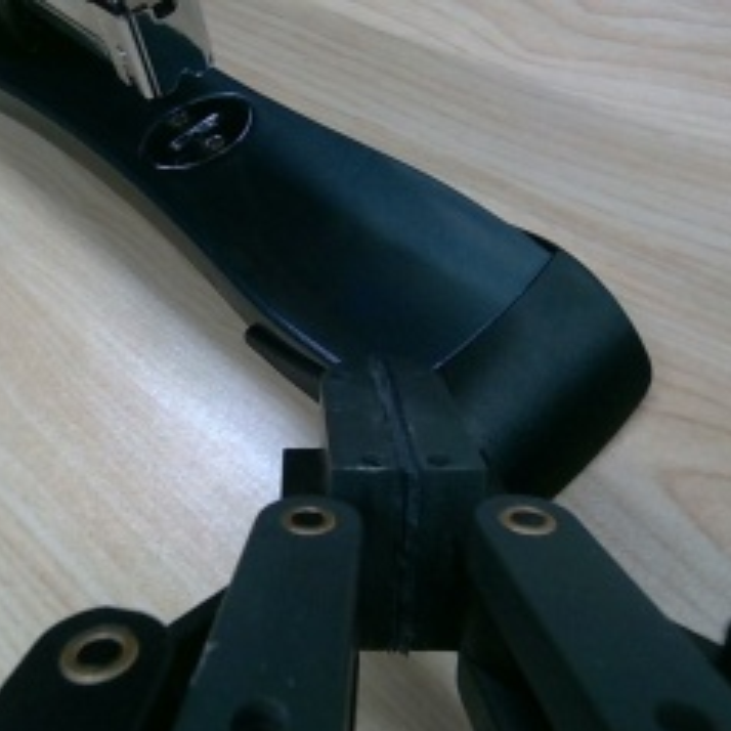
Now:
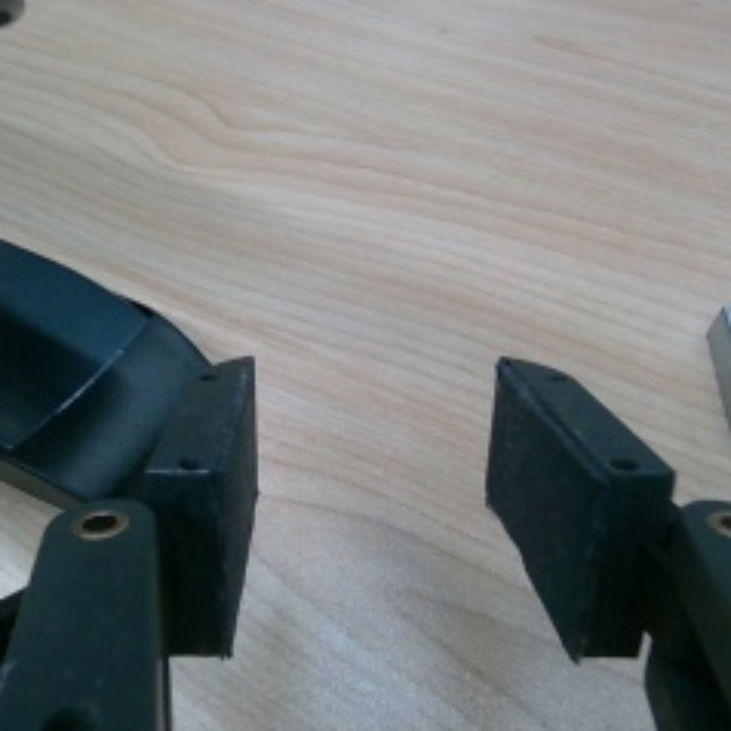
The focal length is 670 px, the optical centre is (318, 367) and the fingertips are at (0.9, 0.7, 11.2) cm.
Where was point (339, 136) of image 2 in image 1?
out of view
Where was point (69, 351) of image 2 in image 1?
[447, 280]
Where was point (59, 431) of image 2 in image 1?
[451, 376]
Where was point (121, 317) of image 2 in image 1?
[515, 249]
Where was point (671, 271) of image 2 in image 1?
out of view
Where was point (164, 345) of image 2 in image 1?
[574, 288]
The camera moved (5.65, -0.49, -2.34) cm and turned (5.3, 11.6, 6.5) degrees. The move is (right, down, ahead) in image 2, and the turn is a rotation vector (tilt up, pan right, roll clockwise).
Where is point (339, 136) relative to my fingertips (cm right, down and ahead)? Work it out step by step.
Match in image 1: out of view, so can't triangulate
Depth ≈ 22.4 cm
Right of the camera = (x - centre x) · depth / focal length = (339 - 318) · 22.4 / 670 = 0.7 cm
Down from the camera = (y - centre y) · depth / focal length = (136 - 367) · 22.4 / 670 = -7.7 cm
From the fingertips = (right, down, depth) - fingertips = (0.7, -7.7, 22.4) - (0.9, 0.7, 11.2) = (-0.2, -8.4, 11.2) cm
Between the fingers? no
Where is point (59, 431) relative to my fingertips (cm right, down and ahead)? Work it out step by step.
Match in image 1: (451, 376)
Lens distortion: small
With the camera's turn undone = (451, 376) rotated by (-5.3, -11.6, -6.5) degrees = (318, 430)
Shift in x = 318 - 59 = 259 px
Pixels from centre = 318 - 318 = 0 px
Depth = (focal length · move right - pixels from centre · move ahead) / shift = (670 · 5.65 - 0 · (-2.34)) / 259 = (3785.5 - 0) / 259 = 3785.5 / 259 = 14.6 cm
Right of the camera = (x - centre x) · depth / focal length = (59 - 318) · 14.6 / 670 = -5.6 cm
Down from the camera = (y - centre y) · depth / focal length = (431 - 367) · 14.6 / 670 = 1.4 cm
From the fingertips = (right, down, depth) - fingertips = (-5.6, 1.4, 14.6) - (0.9, 0.7, 11.2) = (-6.5, 0.7, 3.4) cm
Between the fingers? no
